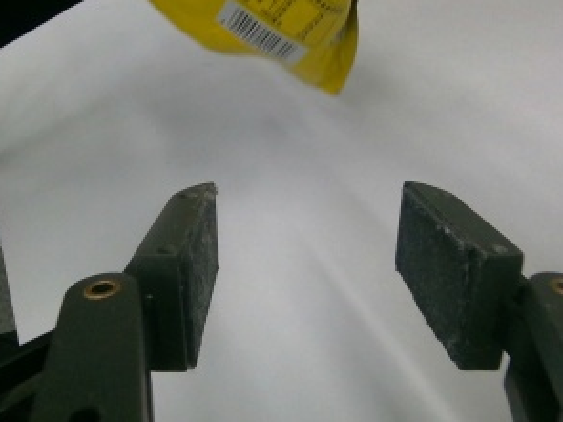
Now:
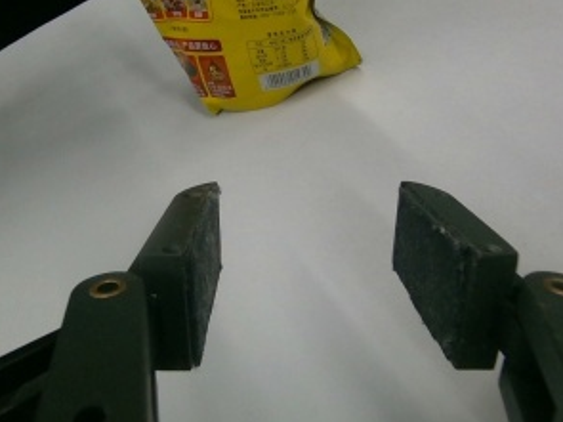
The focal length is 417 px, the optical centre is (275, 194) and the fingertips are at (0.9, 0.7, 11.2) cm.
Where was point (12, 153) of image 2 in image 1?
[41, 137]
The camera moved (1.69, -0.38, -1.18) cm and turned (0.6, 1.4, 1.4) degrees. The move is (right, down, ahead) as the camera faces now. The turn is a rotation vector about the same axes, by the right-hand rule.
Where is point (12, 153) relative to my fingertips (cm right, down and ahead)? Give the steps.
In image 1: (41, 137)
Lens distortion: small
With the camera's turn undone = (41, 137) rotated by (-0.6, -1.4, -1.4) degrees = (26, 147)
Disparity in x = 26 - 12 = 14 px
Pixels from centre = 26 - 275 = -249 px
Depth = (focal length * move right - pixels from centre * move ahead) / disparity = (417 * 1.69 - (-249) * (-1.18)) / 14 = (704.73 - 293.82) / 14 = 410.91 / 14 = 29.4 cm
Right of the camera ~ -18.8 cm
Down from the camera ~ -2.9 cm
Offset = (right, down, depth) - fingertips = (-18.8, -2.9, 29.4) - (0.9, 0.7, 11.2) = (-19.7, -3.6, 18.2) cm
Between the fingers? no
